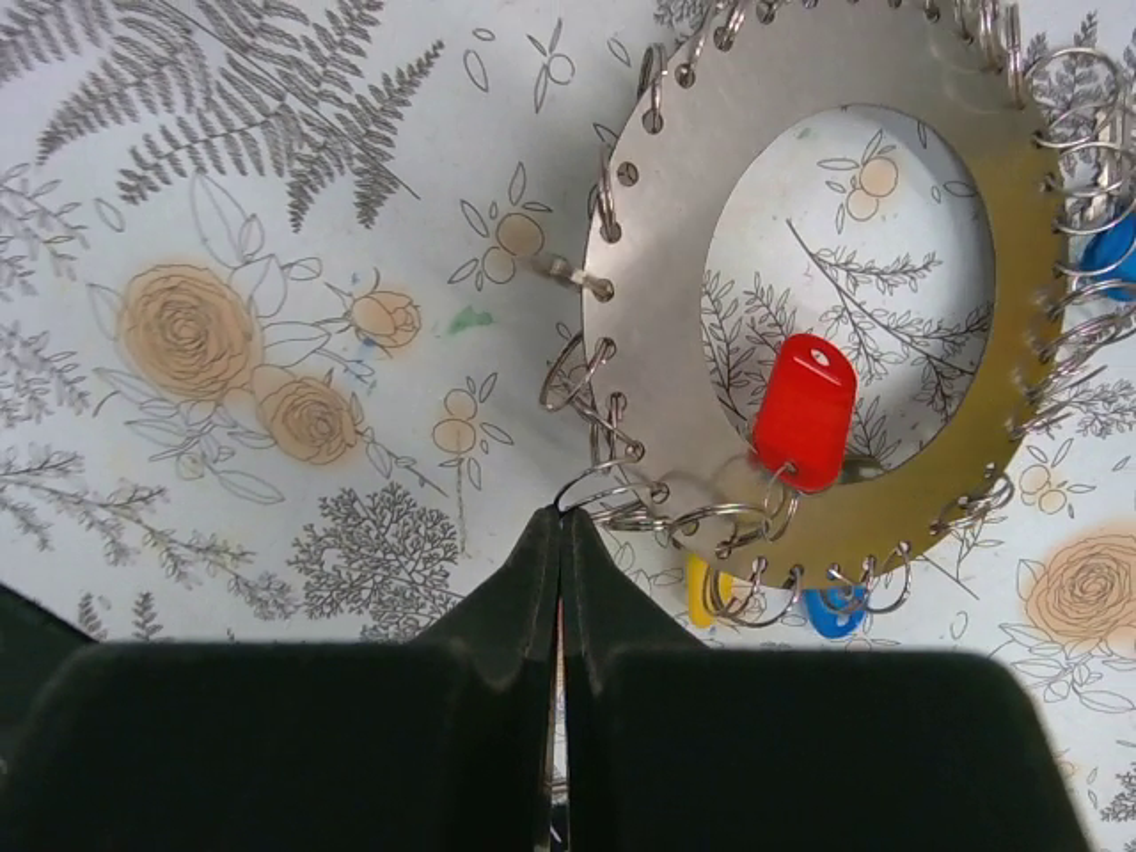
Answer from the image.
How broad is the red-headed key at pixel (x=806, y=412)? Measure in millimetres. A rough figure will do. Say it as you would aloud.
twenty-one millimetres
